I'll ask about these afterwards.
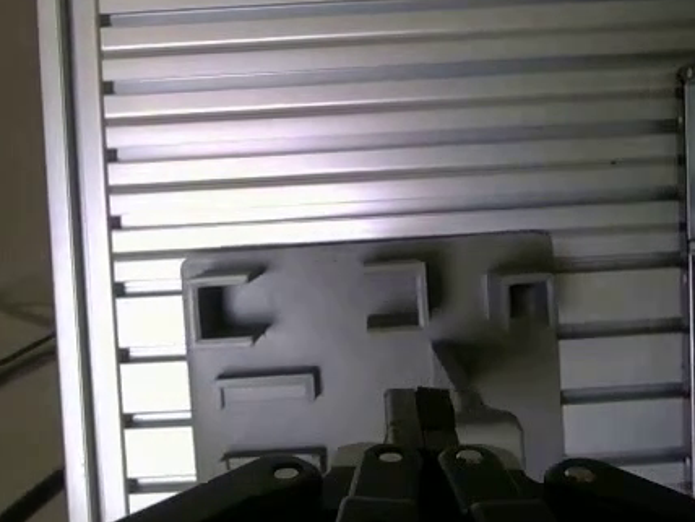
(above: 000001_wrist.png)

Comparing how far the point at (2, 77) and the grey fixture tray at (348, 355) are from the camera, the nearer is the grey fixture tray at (348, 355).
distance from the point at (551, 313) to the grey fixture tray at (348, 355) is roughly 118 mm
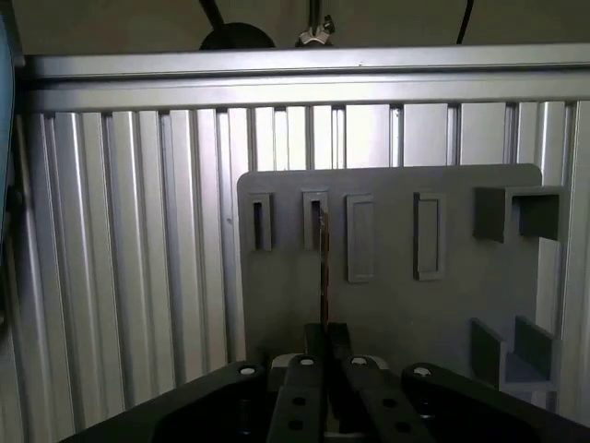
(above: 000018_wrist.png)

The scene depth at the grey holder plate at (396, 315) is 255 mm.
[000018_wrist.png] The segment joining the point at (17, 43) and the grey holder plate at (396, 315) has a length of 298 mm.
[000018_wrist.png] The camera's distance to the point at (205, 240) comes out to 259 mm.
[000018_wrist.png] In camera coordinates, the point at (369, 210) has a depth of 238 mm.
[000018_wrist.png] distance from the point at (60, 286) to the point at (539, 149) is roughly 355 mm
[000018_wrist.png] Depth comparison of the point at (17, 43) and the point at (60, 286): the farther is the point at (60, 286).
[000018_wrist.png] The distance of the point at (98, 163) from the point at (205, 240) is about 91 mm.
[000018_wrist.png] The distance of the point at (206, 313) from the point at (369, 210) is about 137 mm.
